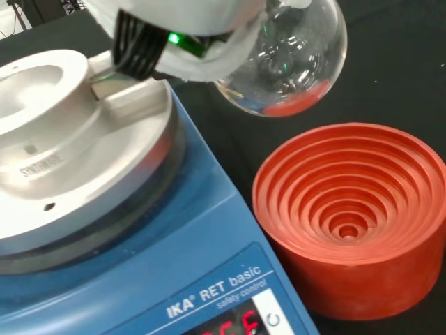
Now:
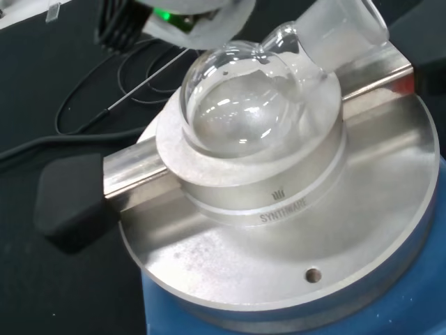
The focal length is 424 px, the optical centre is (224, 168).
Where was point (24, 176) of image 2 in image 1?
out of view
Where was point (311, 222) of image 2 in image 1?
[63, 173]
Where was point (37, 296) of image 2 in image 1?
out of view
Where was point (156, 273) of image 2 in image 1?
out of view
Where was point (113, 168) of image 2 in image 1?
out of view
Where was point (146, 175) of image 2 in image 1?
out of view
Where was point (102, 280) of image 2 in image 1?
out of view
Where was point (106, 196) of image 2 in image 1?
out of view
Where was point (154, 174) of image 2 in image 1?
out of view
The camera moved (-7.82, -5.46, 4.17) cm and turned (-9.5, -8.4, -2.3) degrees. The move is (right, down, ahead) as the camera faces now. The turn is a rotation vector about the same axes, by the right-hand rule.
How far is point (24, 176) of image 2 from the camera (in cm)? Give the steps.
Same point in image 1: out of view, so can't triangulate
Depth by eye ≈ 40.4 cm
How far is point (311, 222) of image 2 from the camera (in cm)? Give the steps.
Same point in image 1: (63, 173)
Lens distortion: small
Corrected for the turn = (63, 173) rotated by (9.5, 8.4, 2.3) degrees = (131, 98)
Disparity in x = 131 - 311 = -180 px
Pixels from centre = 131 - 224 = -93 px
Depth = (focal length × move right - pixels from centre × move ahead) / disparity = (424 × (-7.82) - (-93) × 4.17) / (-180) = (-3315.68 - (-387.81)) / (-180) = -2927.87 / (-180) = 16.3 cm
